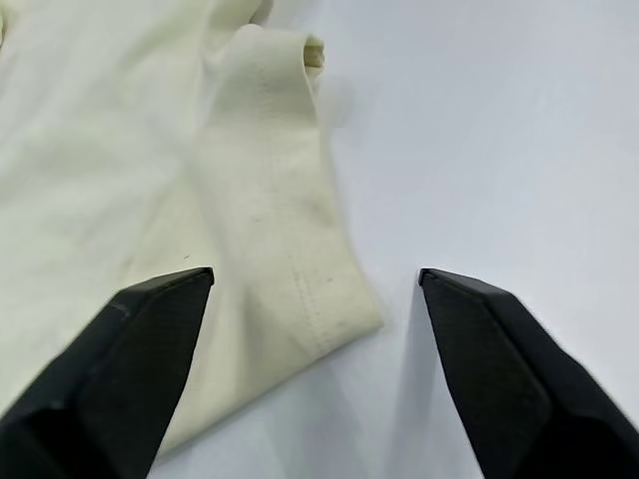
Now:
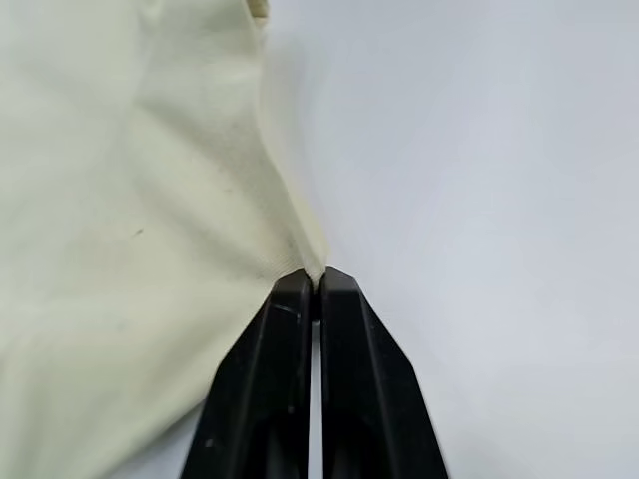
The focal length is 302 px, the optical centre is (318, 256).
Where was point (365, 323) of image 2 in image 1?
on the gripper
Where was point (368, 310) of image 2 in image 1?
on the gripper
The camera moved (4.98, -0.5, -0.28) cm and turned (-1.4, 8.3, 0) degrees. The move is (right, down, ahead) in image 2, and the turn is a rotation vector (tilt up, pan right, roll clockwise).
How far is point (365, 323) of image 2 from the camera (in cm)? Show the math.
In image 1: it moves with the camera, so can't triangulate
Estimated depth ≈ 6.8 cm
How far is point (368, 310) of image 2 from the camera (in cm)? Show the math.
In image 1: it moves with the camera, so can't triangulate
Estimated depth ≈ 7.2 cm
